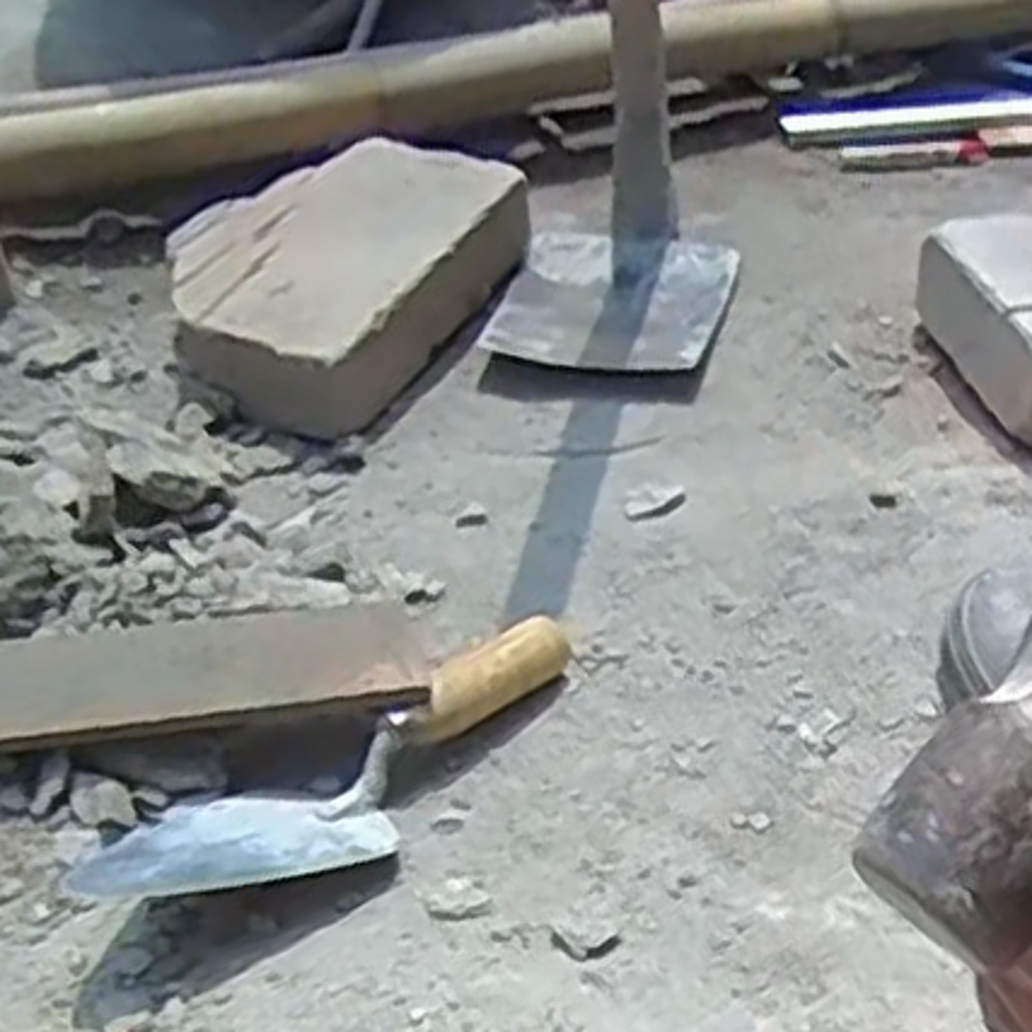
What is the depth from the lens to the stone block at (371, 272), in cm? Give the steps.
Edges: (168, 244), (530, 244)
Real span parallel to the image plane ≈ 26.8 cm
Apparent span = 530 − 168 = 362 px
Focal length ≈ 1470 px
Distance from the camera = focal length × real span ÷ apparent span = 1470 × 26.8 ÷ 362 = 108.8 cm
